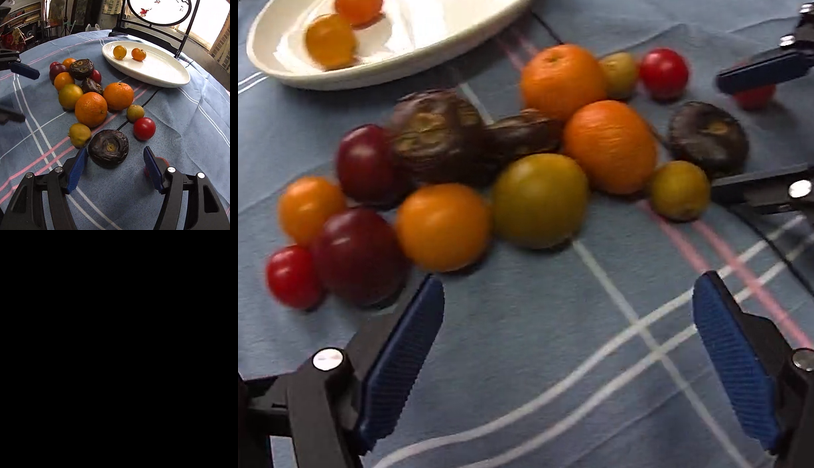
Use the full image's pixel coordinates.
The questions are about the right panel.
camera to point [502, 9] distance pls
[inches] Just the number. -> 8.5
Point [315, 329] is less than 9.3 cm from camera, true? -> No
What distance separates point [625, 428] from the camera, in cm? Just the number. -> 13.3
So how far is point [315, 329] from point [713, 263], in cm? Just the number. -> 17.8
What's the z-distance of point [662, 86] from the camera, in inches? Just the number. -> 8.1
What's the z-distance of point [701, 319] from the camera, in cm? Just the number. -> 10.8
